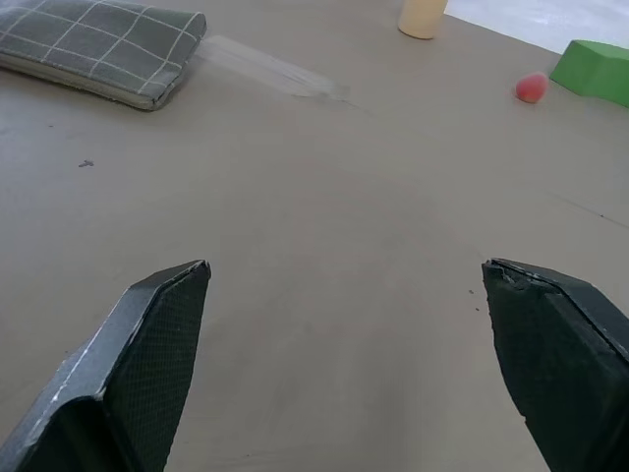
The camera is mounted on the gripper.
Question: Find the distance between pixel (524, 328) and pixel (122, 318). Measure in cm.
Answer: around 7.8 cm

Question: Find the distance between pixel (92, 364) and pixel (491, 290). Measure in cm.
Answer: around 8.7 cm

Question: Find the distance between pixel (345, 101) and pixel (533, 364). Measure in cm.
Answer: around 33.9 cm

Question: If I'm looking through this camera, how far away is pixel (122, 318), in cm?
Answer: around 6.7 cm

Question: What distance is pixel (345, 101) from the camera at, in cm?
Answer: around 37.7 cm

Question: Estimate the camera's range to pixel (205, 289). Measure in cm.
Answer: around 9.9 cm

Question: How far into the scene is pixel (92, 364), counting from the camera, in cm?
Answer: around 5.9 cm

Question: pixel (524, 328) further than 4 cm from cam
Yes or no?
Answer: yes

